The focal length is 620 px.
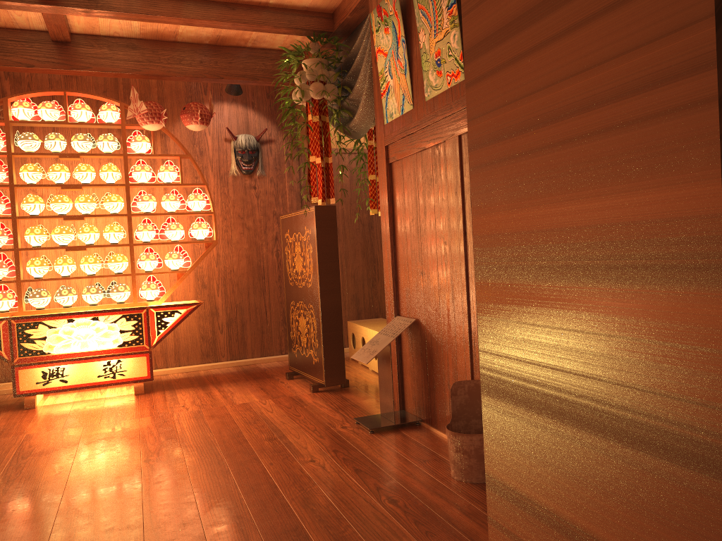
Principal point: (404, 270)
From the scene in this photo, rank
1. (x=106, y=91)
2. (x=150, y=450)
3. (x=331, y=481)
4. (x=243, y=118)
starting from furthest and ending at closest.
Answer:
1. (x=243, y=118)
2. (x=106, y=91)
3. (x=150, y=450)
4. (x=331, y=481)

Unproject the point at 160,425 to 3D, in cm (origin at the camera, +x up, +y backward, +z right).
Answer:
(-89, -355, -139)

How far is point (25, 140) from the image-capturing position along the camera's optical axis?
170 inches

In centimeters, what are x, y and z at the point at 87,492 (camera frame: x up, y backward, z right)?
(-91, -255, -130)

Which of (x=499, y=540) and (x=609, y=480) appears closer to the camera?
(x=609, y=480)

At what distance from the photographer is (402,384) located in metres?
3.50

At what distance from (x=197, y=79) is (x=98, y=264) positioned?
5.06ft

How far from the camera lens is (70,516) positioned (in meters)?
2.31

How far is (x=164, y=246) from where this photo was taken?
17.3 feet

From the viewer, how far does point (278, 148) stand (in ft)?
18.5

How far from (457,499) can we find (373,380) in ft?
7.47

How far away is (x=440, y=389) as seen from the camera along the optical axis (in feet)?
10.0

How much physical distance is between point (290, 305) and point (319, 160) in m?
1.15

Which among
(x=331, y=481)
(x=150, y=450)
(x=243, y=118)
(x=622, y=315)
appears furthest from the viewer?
(x=243, y=118)

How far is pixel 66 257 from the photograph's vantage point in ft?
14.6

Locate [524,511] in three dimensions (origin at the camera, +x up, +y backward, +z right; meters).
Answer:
(-0.14, -0.36, 0.07)

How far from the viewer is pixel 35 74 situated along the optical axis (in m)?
4.89

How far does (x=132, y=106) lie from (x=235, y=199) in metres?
1.30

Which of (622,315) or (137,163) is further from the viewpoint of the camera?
(137,163)

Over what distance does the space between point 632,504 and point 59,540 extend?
2375 mm

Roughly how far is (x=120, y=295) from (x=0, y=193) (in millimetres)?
1065

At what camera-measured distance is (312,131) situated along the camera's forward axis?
4060mm

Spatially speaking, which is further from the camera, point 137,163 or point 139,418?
point 137,163
